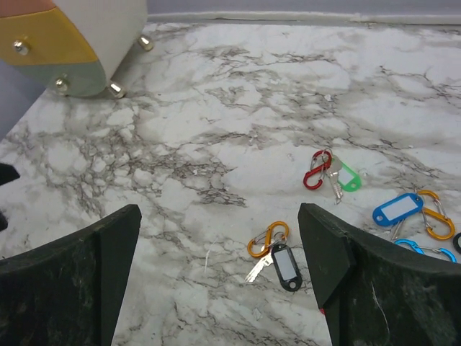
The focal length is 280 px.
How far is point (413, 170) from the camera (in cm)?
30.1
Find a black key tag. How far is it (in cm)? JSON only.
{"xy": [290, 279], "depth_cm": 28.4}
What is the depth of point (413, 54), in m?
0.374
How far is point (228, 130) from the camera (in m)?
0.404
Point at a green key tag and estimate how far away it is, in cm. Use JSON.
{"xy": [349, 180], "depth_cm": 31.5}
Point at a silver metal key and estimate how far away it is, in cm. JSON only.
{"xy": [336, 165], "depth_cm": 32.5}
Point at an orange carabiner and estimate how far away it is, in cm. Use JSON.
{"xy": [266, 234], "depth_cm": 31.2}
